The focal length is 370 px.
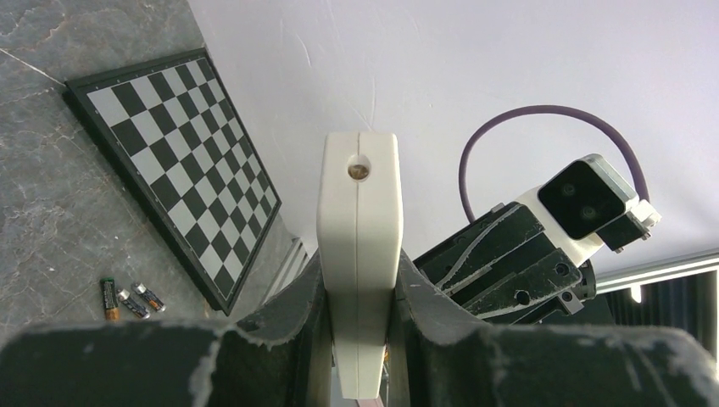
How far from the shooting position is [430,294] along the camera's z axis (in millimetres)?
91

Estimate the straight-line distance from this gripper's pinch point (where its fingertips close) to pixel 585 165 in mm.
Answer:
167

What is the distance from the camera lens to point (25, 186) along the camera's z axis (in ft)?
0.989

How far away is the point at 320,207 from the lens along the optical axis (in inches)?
3.32

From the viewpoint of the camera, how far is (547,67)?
0.682m

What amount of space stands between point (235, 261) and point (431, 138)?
0.444 metres

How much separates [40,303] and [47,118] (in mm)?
170

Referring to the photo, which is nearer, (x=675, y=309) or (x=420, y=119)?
(x=420, y=119)

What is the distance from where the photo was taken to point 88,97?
1.188 ft

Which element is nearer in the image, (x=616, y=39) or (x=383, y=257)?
(x=383, y=257)

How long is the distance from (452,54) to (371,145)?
0.670 metres

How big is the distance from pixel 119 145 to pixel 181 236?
12.1 centimetres

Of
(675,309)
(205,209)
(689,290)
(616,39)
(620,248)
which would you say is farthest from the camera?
(675,309)

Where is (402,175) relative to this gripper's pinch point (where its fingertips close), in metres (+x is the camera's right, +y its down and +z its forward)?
(0.080, -0.081, 0.627)

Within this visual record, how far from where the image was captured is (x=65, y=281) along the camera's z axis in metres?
0.312

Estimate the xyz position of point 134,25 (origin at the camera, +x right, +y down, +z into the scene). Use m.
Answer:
(-0.312, -0.242, 0.489)

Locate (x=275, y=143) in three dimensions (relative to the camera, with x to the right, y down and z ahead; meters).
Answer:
(-0.188, -0.127, 0.766)

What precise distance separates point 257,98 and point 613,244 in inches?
26.52

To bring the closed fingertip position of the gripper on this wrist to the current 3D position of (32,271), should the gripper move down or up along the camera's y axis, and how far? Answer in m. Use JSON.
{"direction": "down", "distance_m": 0.035}

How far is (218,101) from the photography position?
0.612m

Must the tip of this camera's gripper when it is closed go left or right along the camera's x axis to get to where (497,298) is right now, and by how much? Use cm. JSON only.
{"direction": "right", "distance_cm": 7.5}

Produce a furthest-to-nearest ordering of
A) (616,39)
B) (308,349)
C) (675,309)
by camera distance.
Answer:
(675,309) → (616,39) → (308,349)

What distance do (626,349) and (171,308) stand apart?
47.0 centimetres

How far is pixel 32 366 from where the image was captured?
0.032m

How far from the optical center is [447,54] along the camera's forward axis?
27.04 inches

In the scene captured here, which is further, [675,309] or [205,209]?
[675,309]

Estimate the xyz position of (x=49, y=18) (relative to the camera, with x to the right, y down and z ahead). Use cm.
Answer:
(-31.8, -18.8, 36.7)
